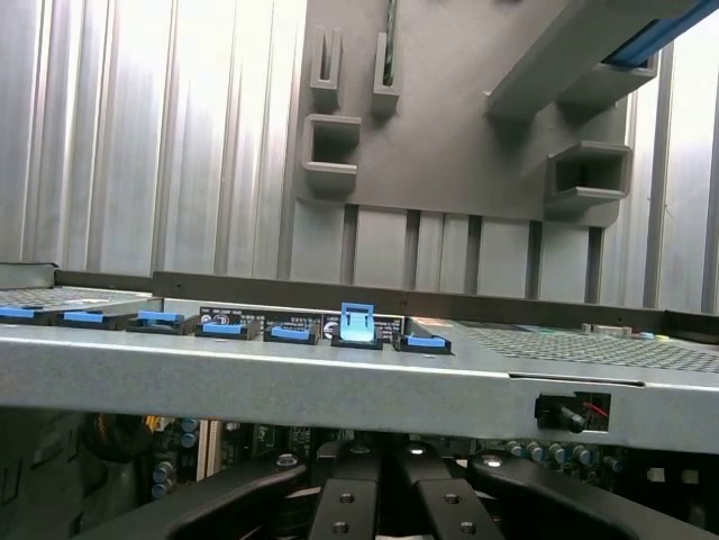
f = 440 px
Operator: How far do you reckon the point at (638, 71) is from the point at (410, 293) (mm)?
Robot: That's roughly 178 mm.
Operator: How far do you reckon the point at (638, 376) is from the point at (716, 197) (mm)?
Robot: That's roughly 244 mm.
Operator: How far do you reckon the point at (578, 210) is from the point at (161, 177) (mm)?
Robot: That's roughly 264 mm.
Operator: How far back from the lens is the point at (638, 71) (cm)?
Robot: About 24.5 cm from the camera.
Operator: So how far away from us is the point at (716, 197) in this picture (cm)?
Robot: It's about 29.1 cm away.
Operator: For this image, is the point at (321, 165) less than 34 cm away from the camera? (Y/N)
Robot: Y
